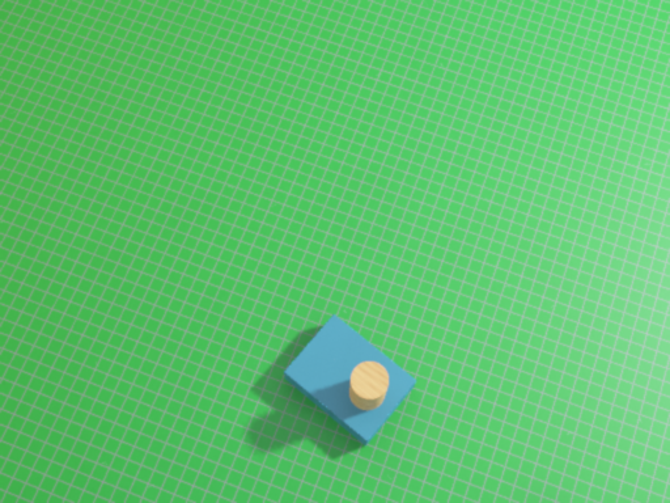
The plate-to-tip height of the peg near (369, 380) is 5.0 cm.
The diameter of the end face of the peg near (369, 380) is 3.0 cm.
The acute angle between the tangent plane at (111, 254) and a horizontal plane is 0°.
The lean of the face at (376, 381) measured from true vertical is 90°.
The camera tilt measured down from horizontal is 70°.
